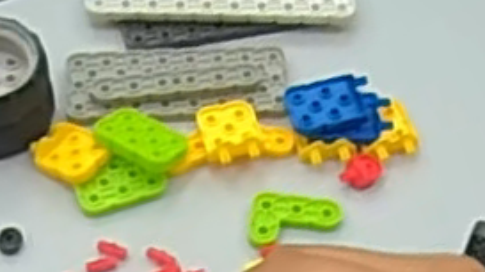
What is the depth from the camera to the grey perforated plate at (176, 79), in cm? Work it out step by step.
Opposite edges: (64, 88), (288, 78)
Actual size parallel to the image plane ~ 10.0 cm
Size in the image = sqrt((288 - 64)**2 + (88 - 78)**2) = 224 px
Focal length ~ 1050 px
Depth = focal length * actual size / size in the image = 1050 * 10.0 / 224 = 46.9 cm
